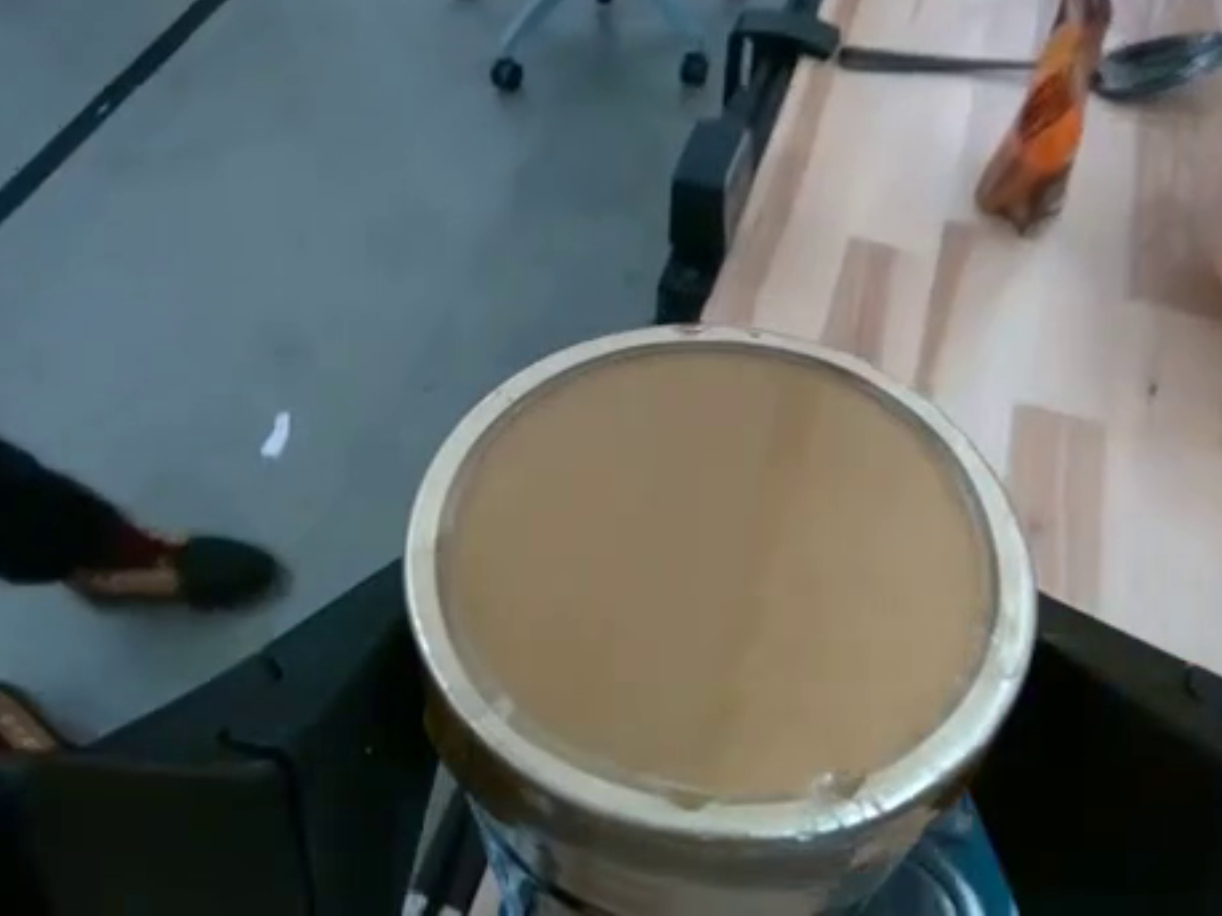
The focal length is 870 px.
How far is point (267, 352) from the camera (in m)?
1.47
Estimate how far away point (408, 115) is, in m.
1.78
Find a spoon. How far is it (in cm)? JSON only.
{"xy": [1151, 65], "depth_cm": 46.3}
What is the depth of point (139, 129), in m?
1.78
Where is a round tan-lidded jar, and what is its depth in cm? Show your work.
Location: (725, 584)
Opposite edges: (413, 621), (1034, 621)
Apparent span = 1034 - 413 = 621 px
Real span ≈ 5.6 cm
Depth = focal length · real span / apparent span = 870 · 5.6 / 621 = 7.8 cm
